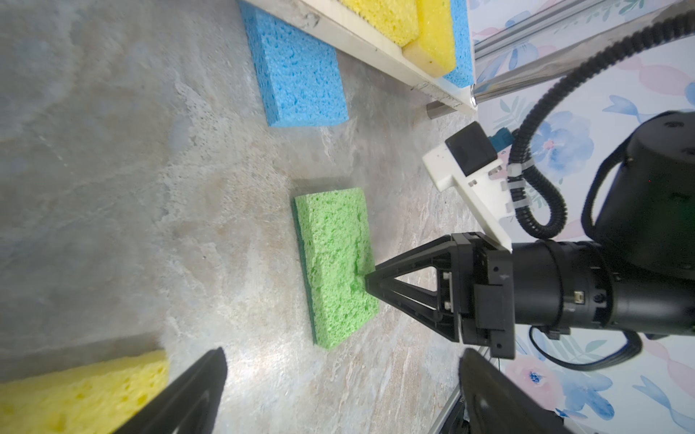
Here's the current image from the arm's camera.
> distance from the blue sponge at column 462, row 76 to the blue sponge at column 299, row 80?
19.9 cm
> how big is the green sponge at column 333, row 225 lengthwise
11.4 cm
